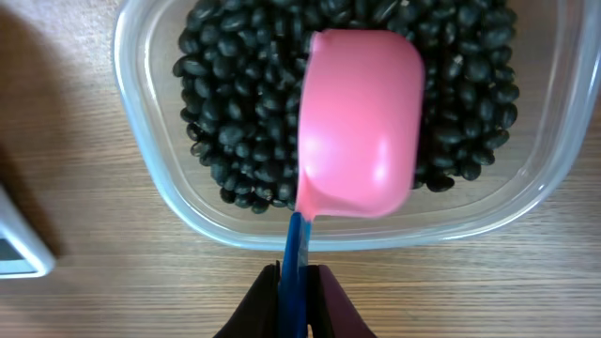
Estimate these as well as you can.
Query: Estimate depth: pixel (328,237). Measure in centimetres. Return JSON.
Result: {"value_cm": 13.1}
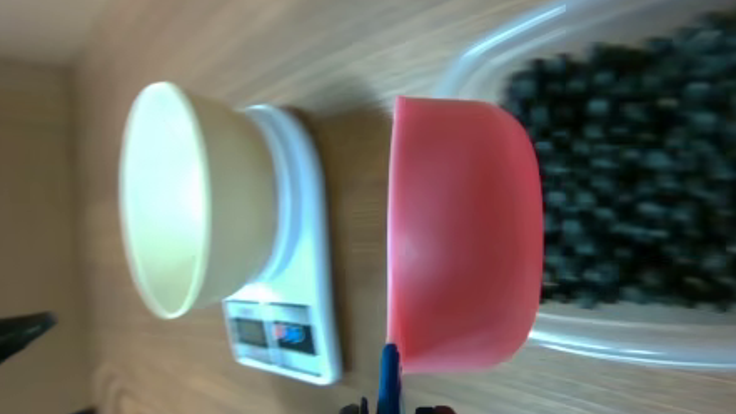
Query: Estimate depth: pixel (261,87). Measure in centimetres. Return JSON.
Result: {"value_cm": 48.7}
